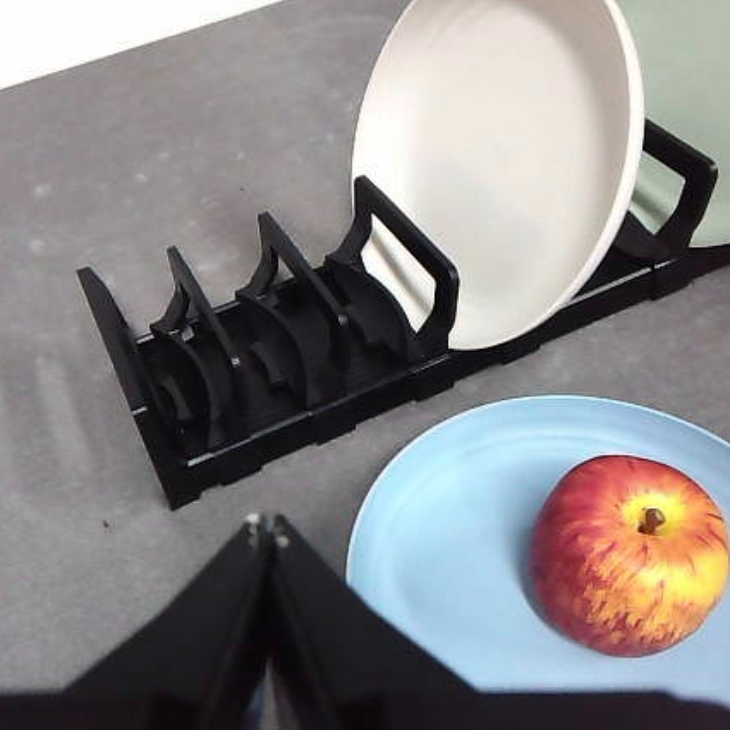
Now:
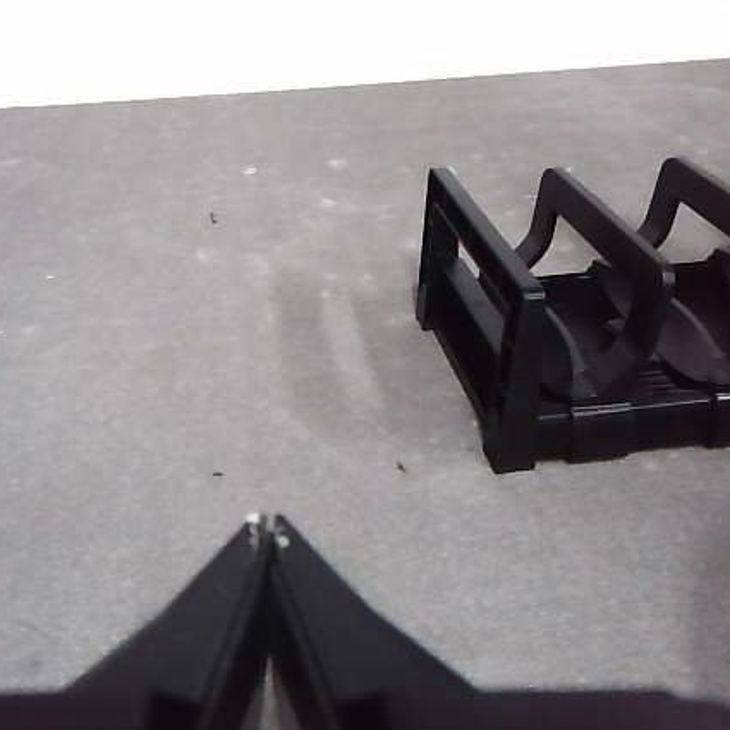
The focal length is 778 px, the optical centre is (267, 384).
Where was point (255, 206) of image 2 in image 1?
out of view
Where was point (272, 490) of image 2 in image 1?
[10, 575]
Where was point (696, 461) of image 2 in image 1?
[310, 458]
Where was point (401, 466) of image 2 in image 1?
[106, 523]
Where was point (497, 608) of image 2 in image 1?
hidden
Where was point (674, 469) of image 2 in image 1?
[294, 471]
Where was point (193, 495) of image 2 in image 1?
out of view
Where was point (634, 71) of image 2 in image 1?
[303, 4]
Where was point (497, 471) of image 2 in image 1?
[173, 508]
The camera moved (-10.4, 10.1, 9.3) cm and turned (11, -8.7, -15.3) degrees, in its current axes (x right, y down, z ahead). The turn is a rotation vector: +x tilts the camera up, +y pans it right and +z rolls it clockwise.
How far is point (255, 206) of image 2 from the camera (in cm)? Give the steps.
Same point in image 1: out of view, so can't triangulate
Depth by eye ~ 51.8 cm
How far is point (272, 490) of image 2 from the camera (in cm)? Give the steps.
Same point in image 1: (10, 575)
Lens distortion: small
Without the rotation = (10, 575) rotated by (-11, 8.7, 15.3) degrees = (62, 667)
Parallax in x = 62 - 272 = -210 px
Pixels from centre = 62 - 267 = -205 px
Depth = (focal length * move right - pixels from centre * move ahead) / parallax = (778 * (-10.4) - (-205) * 9.3) / (-210) = (-8091.2 - (-1906.5)) / (-210) = -6184.7 / (-210) = 29.5 cm
